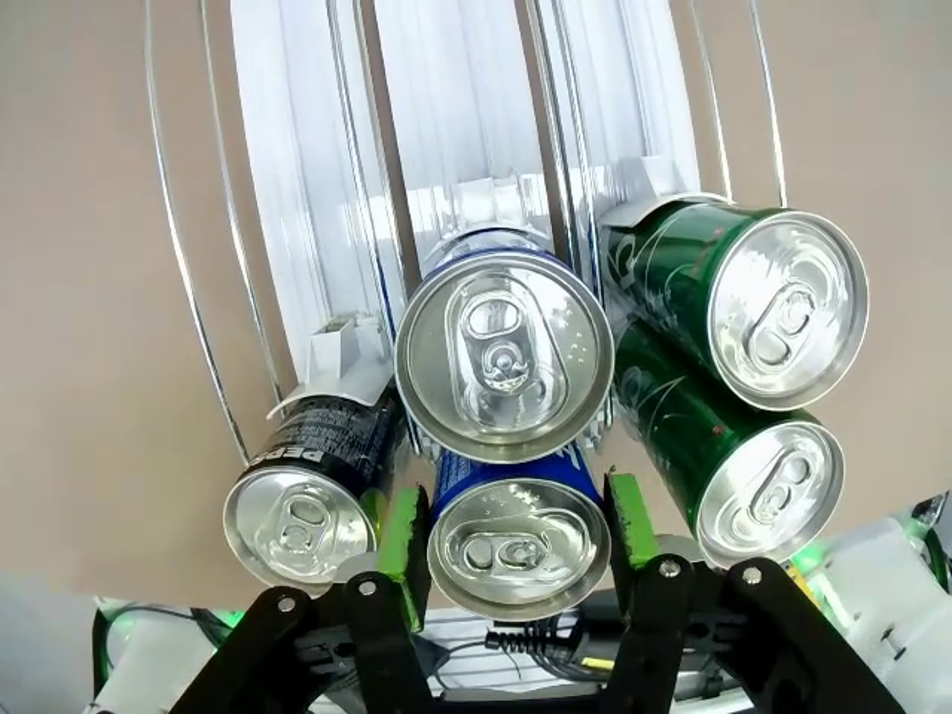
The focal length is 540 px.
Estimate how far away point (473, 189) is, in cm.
24.1
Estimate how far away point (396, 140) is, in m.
0.233
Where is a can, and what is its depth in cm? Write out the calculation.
Pixel: (521, 543)
Edges: (428, 540), (607, 528)
Apparent size = √((607 − 428)² + (540 − 528)²) = 179 px
Real size ≈ 4.6 cm
Depth = focal length × real size ÷ apparent size = 540 × 4.6 ÷ 179 = 13.9 cm
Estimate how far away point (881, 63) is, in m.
0.214
